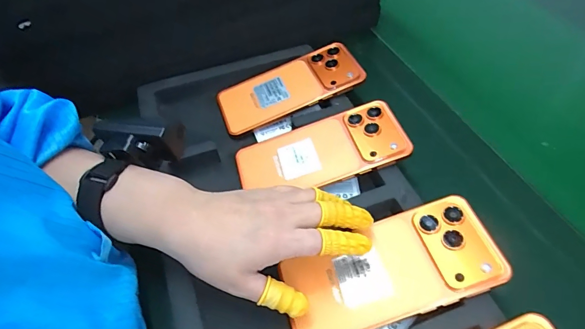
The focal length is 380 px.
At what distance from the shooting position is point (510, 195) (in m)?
0.364

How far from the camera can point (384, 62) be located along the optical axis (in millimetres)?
504

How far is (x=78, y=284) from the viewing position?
0.737 feet

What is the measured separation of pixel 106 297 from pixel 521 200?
0.359m

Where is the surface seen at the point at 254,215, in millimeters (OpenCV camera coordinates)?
(-27, 36, 262)

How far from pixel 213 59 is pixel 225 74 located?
24 mm

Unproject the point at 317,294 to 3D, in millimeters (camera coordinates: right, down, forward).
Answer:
(19, 101, 291)

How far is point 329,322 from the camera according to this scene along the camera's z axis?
0.279 m

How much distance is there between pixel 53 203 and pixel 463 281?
0.931 ft

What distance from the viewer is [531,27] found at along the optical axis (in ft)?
2.307

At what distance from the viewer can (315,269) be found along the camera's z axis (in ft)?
0.987

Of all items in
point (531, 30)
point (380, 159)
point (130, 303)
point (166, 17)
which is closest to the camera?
point (130, 303)

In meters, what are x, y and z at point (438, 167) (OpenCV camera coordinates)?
(0.155, 0.003, 0.400)

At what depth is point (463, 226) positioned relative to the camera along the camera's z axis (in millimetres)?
294

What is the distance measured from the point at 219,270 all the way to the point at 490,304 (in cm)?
19.5

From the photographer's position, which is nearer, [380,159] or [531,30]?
[380,159]

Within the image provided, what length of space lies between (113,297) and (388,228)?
20.7cm

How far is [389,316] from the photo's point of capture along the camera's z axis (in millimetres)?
274

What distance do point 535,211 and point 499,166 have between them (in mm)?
55

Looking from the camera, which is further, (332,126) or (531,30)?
(531,30)

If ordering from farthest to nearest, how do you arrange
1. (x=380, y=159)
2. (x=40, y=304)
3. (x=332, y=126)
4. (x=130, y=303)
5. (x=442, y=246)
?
(x=332, y=126) → (x=380, y=159) → (x=442, y=246) → (x=130, y=303) → (x=40, y=304)

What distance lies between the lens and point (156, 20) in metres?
0.424

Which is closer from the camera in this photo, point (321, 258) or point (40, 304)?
point (40, 304)
